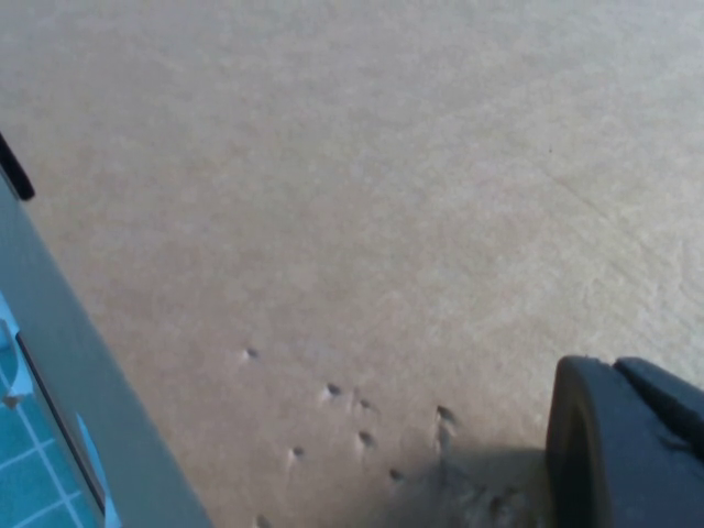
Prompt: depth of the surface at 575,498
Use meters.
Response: 0.100 m

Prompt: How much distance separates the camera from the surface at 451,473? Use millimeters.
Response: 119 mm

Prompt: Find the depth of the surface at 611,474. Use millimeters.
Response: 80 mm

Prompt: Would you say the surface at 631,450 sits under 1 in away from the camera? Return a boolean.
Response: false

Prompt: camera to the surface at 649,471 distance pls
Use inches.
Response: 3.2 in

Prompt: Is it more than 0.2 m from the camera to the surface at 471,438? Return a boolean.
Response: false

